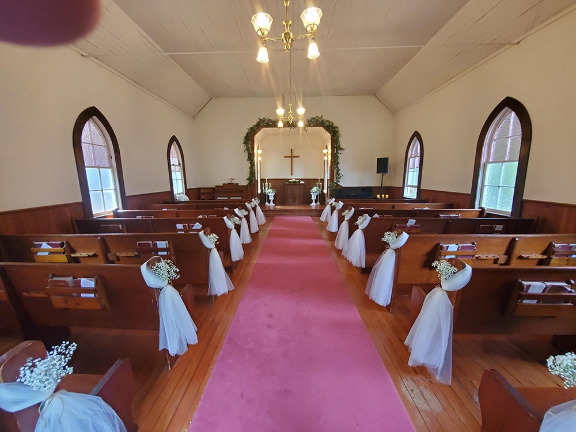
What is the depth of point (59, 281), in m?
1.654
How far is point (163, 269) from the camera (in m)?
1.743
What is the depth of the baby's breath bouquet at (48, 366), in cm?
86.1
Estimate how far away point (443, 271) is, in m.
1.676
